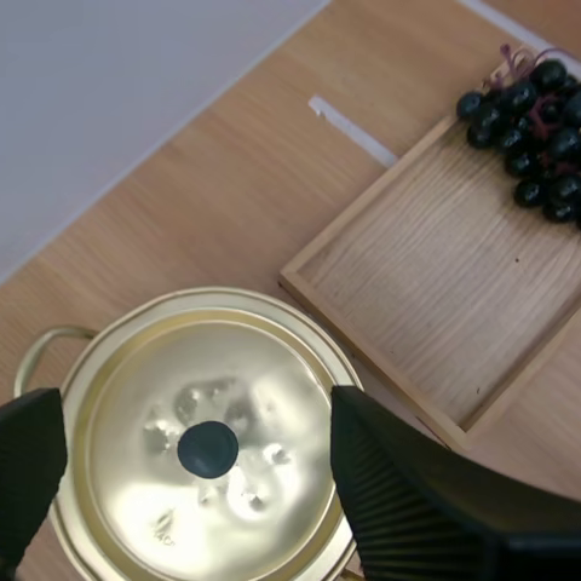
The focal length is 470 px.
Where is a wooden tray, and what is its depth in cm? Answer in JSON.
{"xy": [452, 289], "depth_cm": 32.1}
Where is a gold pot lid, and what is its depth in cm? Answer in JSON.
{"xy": [196, 402], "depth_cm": 24.5}
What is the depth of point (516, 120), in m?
0.32
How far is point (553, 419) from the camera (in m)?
0.30
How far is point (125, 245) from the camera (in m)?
0.35
